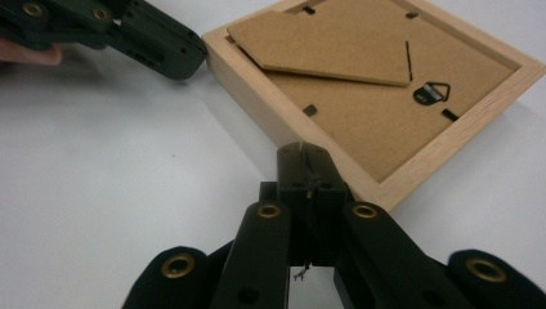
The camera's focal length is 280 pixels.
Q1. What distance separates the point at x=43, y=27 from the camera?
A1. 0.109 metres

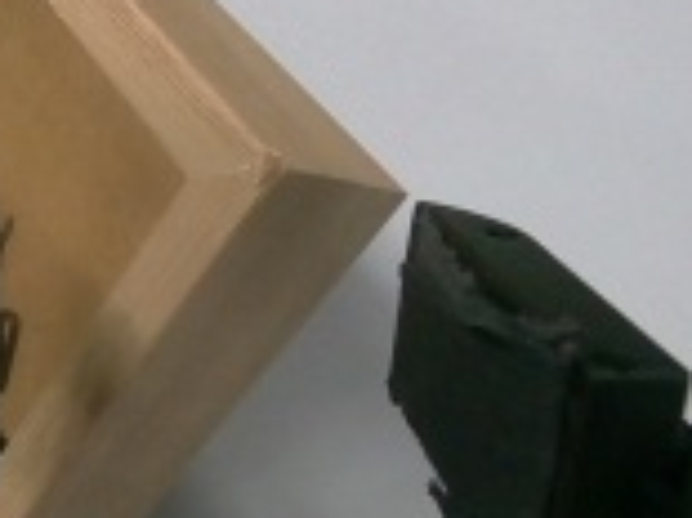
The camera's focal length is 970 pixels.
Q2. What distance separates the point at x=497, y=212 from the camera?
A2. 0.228 metres

